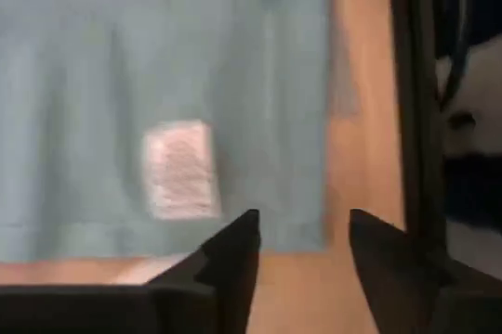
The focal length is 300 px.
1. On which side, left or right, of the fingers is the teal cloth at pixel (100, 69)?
left
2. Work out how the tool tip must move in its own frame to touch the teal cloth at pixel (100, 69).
8.7cm left, 5.2cm up and 3.9cm forward
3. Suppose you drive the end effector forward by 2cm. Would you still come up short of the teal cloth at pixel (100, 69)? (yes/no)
yes
